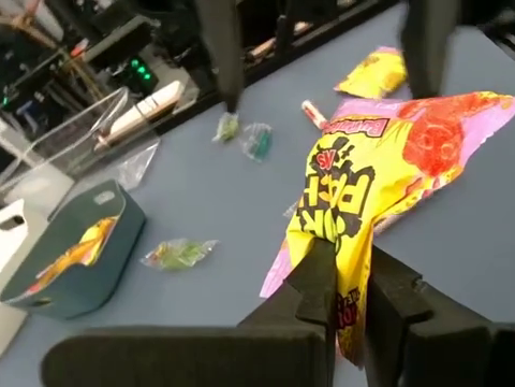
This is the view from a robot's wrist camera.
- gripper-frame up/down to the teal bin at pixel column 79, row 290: Down: 14.1 cm
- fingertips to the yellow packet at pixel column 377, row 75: 32.3 cm
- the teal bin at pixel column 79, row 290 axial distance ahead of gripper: 18.2 cm
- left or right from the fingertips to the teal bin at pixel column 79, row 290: Left
